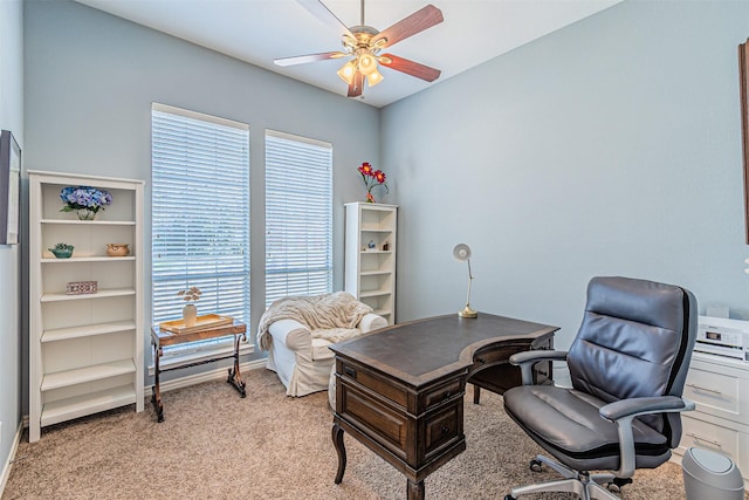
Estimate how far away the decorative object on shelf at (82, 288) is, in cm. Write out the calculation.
Edges: (65, 288), (98, 287)
True span: about 23.5 cm
Apparent span = sqrt((98 - 65)^2 + (288 - 287)^2) = 33 px
Focal length: about 340 px
Depth = focal length * true span / apparent span = 340 * 23.5 / 33 = 242.1 cm
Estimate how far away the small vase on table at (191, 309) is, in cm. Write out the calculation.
Edges: (184, 289), (191, 327)
True span: about 31.0 cm
Apparent span = sqrt((191 - 184)^2 + (327 - 289)^2) = 39 px
Depth = focal length * true span / apparent span = 340 * 31.0 / 39 = 270.3 cm
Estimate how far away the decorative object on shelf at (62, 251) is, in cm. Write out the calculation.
Edges: (48, 249), (74, 249)
True span: about 18.5 cm
Apparent span = 74 - 48 = 26 px
Depth = focal length * true span / apparent span = 340 * 18.5 / 26 = 241.9 cm
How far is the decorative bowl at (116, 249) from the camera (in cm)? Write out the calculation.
Edges: (106, 250), (130, 250)
True span: about 18.2 cm
Apparent span = 130 - 106 = 24 px
Depth = focal length * true span / apparent span = 340 * 18.2 / 24 = 257.8 cm
